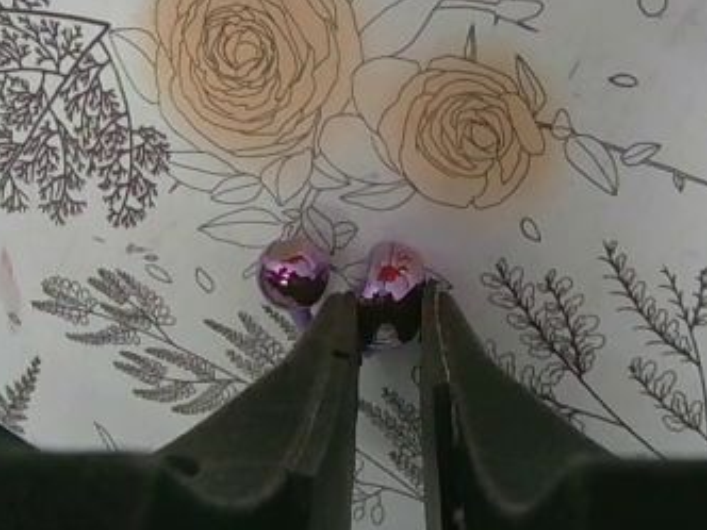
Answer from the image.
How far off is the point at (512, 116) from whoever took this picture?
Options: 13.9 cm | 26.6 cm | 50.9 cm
13.9 cm
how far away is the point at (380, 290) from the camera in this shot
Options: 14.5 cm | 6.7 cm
14.5 cm
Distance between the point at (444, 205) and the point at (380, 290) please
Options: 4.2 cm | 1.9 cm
1.9 cm
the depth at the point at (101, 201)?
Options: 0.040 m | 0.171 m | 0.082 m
0.171 m
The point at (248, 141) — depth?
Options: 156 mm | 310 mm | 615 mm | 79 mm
156 mm
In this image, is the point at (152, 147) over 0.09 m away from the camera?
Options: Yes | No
Yes
